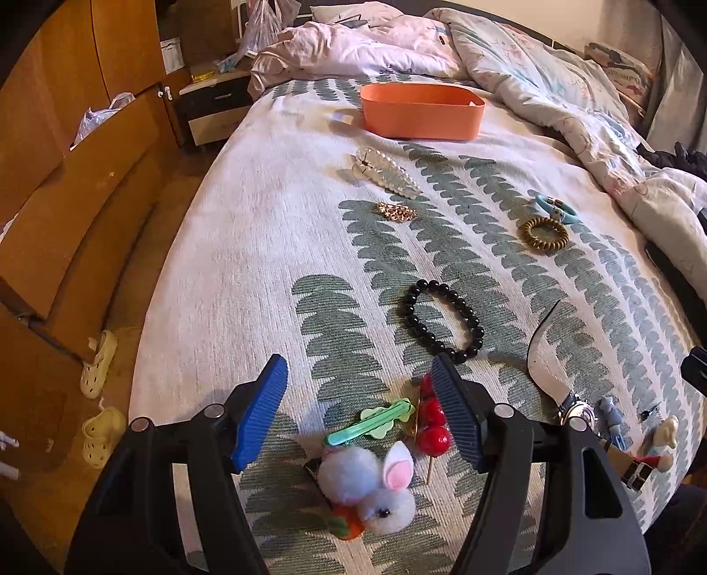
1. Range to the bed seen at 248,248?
233 millimetres
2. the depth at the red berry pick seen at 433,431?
137 millimetres
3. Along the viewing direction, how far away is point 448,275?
226 millimetres
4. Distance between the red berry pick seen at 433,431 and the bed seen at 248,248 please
208 millimetres
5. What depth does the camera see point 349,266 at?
227 millimetres
